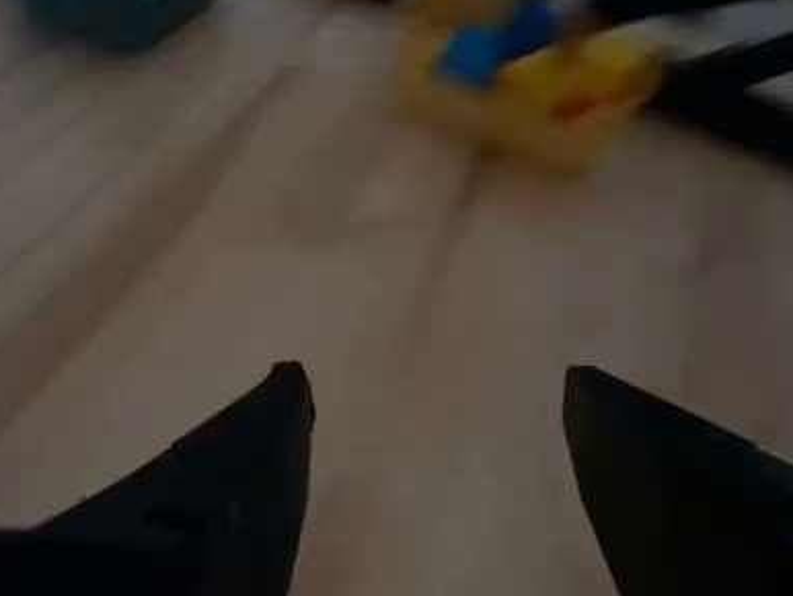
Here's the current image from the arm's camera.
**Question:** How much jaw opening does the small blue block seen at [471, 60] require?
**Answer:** 32 mm

